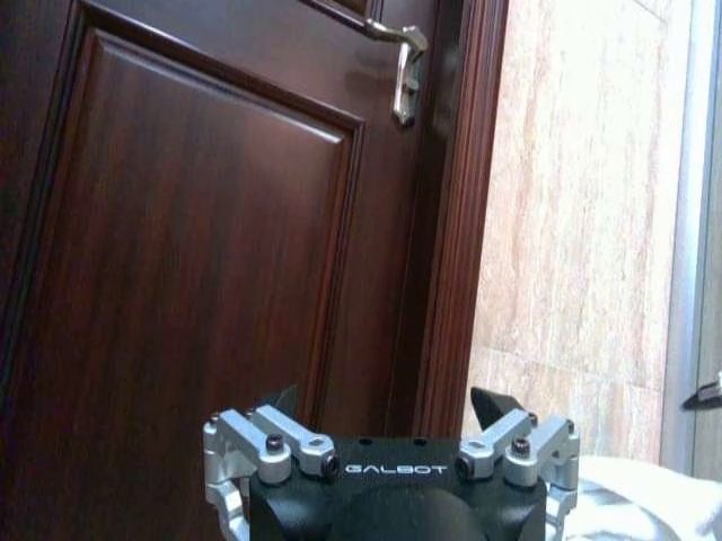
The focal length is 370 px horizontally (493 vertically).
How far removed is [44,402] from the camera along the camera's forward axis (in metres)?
0.510

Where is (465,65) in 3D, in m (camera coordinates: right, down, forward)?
(0.164, -0.271, 0.622)

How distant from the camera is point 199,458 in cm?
57.3

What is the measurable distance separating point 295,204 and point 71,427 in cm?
41.2

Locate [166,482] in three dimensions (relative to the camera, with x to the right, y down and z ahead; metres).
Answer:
(-0.314, 0.239, 0.558)

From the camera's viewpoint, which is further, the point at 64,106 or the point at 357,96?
the point at 357,96

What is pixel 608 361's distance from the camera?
70.1 centimetres

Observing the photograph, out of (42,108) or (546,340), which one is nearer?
(42,108)

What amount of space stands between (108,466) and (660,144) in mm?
1129

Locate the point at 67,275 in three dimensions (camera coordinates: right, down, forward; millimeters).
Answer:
(-439, -2, 523)

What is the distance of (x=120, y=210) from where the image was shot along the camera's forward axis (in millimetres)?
547

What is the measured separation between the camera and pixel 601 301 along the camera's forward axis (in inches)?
27.72

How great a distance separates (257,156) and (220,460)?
522mm

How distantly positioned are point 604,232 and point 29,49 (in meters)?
0.986

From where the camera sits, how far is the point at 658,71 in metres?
0.795

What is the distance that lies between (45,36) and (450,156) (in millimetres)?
624

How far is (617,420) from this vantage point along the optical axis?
699 millimetres

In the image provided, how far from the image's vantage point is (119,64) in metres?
0.552

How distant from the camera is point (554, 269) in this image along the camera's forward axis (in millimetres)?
670

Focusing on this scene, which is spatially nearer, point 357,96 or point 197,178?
point 197,178

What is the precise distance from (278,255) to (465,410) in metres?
0.366
